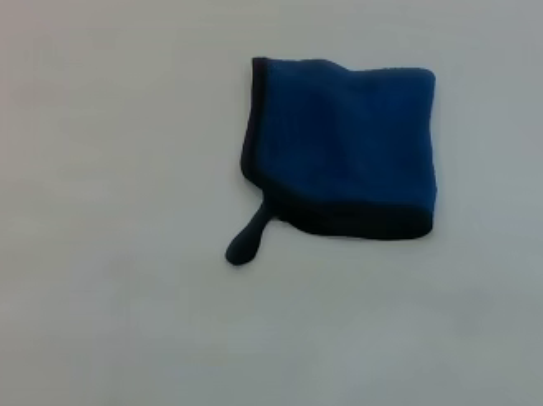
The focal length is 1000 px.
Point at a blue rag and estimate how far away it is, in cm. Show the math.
Position in the image: (337, 146)
Edges: (241, 161), (432, 167)
Span in the image = sqrt((432 - 241)^2 + (167 - 161)^2) = 191 px
Real span: about 11.1 cm
Depth = focal length * real span / span in the image = 1000 * 11.1 / 191 = 58.1 cm
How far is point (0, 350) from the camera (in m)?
0.53
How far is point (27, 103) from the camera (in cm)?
61.2
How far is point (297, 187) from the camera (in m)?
0.57
